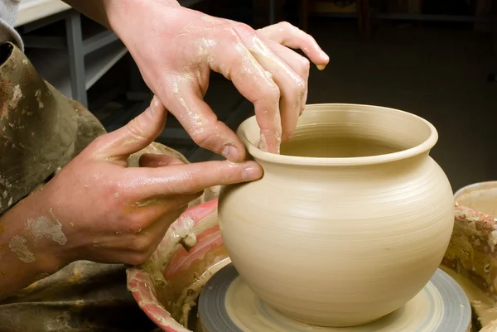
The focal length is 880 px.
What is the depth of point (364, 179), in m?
0.654
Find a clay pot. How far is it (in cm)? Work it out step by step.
Location: (341, 215)
Endpoints: (247, 283), (437, 137)
Span in the image = sqrt((437 - 247)^2 + (283 - 137)^2) = 240 px
Actual span ≈ 18.1 cm
Distance = focal length * actual span / span in the image = 880 * 18.1 / 240 = 66.4 cm
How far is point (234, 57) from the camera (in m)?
0.658
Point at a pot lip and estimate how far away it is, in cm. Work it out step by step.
Location: (341, 161)
Endpoints: (245, 147), (437, 139)
Span in the image = sqrt((437 - 245)^2 + (147 - 139)^2) = 192 px
Actual span ≈ 14.4 cm
Distance = focal length * actual span / span in the image = 880 * 14.4 / 192 = 66.0 cm
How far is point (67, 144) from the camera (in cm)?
89.2
